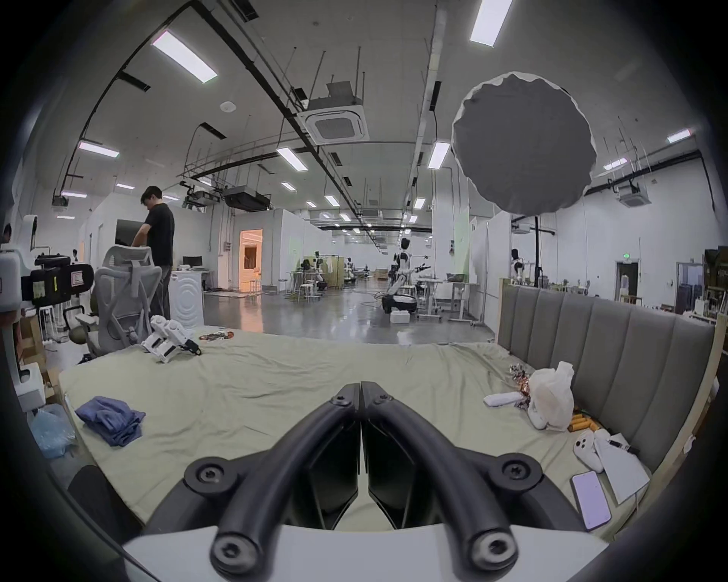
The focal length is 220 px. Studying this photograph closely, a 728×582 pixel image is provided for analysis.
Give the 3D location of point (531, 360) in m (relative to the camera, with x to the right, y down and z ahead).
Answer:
(0.737, 0.303, 0.734)

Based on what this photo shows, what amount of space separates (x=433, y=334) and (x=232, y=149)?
26.573 ft

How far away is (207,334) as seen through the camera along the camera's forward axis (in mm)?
1090

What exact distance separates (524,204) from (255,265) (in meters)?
7.884

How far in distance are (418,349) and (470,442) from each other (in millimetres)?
671

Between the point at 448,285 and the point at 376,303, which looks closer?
the point at 448,285

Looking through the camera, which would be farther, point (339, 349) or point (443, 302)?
point (443, 302)

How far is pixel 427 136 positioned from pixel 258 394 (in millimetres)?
7053

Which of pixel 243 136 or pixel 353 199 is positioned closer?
pixel 243 136

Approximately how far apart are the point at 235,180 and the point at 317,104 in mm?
5499

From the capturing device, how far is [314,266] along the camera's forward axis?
692.2cm

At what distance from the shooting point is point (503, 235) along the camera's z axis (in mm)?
2465

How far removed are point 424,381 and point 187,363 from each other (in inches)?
39.04

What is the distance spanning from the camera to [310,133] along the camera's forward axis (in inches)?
118.79

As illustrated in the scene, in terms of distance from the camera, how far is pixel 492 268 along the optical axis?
2.949 metres

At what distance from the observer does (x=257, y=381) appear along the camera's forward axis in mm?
670

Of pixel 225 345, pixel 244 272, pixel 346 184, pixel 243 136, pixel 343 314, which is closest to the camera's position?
pixel 225 345

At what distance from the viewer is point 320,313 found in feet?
13.999

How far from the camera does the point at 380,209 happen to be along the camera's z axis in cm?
776.0

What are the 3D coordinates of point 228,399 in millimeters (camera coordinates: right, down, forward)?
(-424, 337, 533)

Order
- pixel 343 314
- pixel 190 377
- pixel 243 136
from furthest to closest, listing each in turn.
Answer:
pixel 243 136 → pixel 343 314 → pixel 190 377

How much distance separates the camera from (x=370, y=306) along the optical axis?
200.02 inches

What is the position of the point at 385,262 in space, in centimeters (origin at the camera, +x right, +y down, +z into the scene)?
(74.3, -103.3, 748.7)
